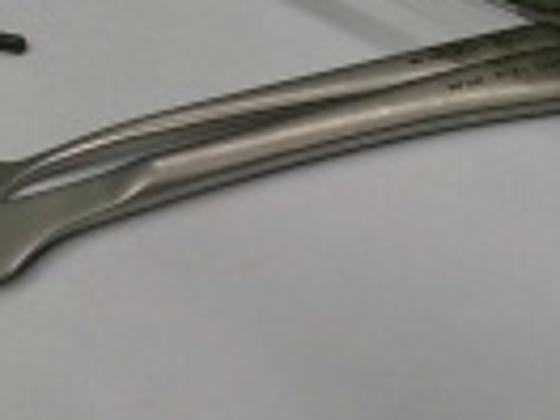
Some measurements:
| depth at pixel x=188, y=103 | 22.0 cm |
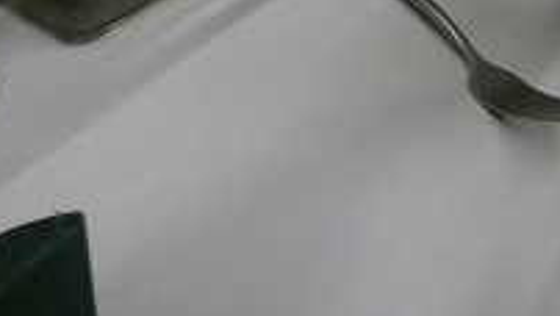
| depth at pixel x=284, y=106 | 20.9 cm |
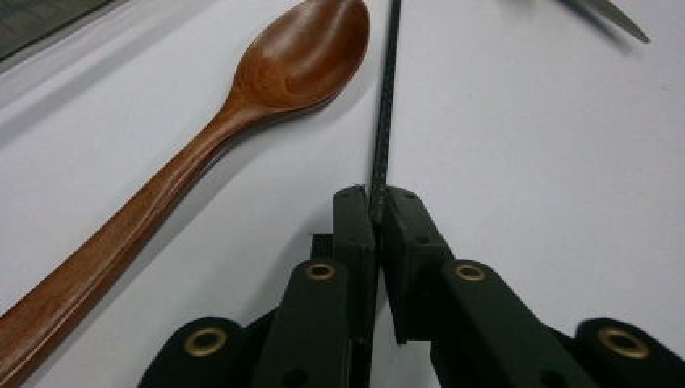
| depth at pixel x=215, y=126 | 11.7 cm |
